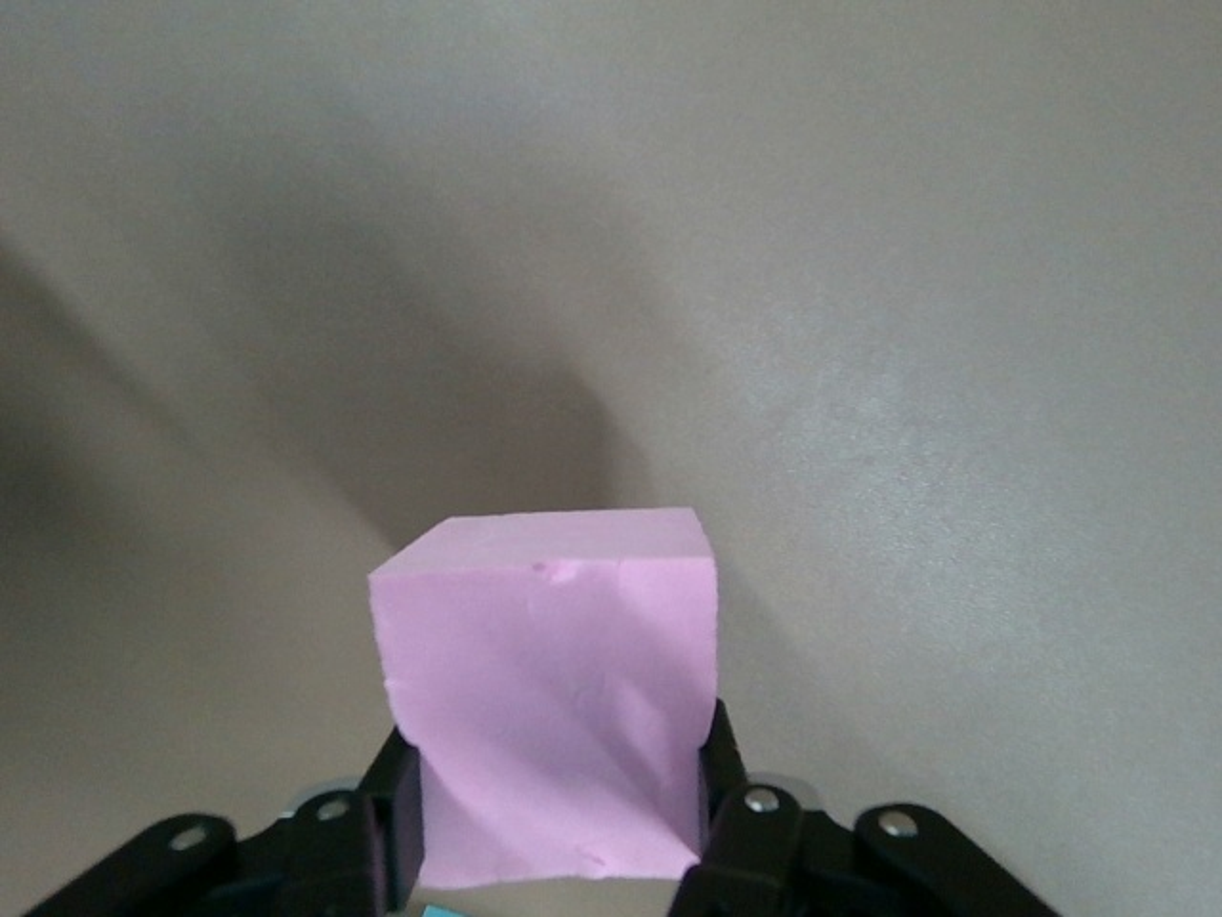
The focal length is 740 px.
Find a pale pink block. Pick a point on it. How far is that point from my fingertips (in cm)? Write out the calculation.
Where the fingertips would meet: pixel (567, 730), depth ~ 16.4 cm
Pale pink block: pixel (548, 639), depth ~ 12.8 cm
Forward = object depth - fingertip depth = 12.8 - 16.4 = -3.6 cm
Right of the fingertips ~ -0.1 cm
Down from the fingertips ~ -2.9 cm
Total distance = sqrt(forward**2 + right**2 + down**2) = sqrt((-3.6)**2 + (-0.1)**2 + (-2.9)**2) = 4.6 cm
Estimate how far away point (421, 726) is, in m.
0.14
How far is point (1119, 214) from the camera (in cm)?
21.5
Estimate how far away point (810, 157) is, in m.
0.22
